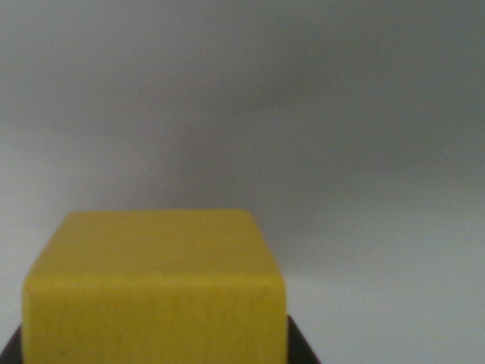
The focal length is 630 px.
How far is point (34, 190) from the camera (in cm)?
17.7
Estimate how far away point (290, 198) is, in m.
0.175
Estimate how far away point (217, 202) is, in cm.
17.6
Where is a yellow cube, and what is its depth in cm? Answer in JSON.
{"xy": [179, 286], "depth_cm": 9.8}
